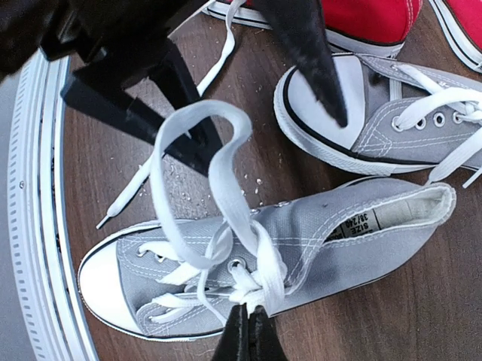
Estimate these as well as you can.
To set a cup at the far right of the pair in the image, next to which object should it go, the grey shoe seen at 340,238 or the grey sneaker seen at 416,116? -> the grey sneaker
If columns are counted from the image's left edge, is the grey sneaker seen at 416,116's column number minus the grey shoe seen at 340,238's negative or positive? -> positive
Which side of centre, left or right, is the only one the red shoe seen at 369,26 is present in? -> right
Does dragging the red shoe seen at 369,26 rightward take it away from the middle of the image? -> yes
